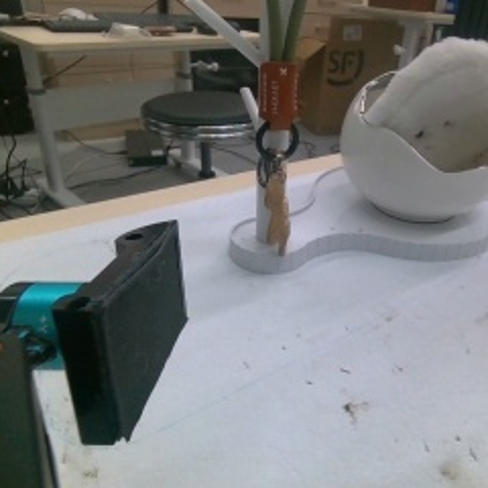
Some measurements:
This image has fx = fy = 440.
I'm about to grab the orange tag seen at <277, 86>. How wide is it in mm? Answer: 22 mm
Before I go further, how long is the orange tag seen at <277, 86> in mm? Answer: 40 mm
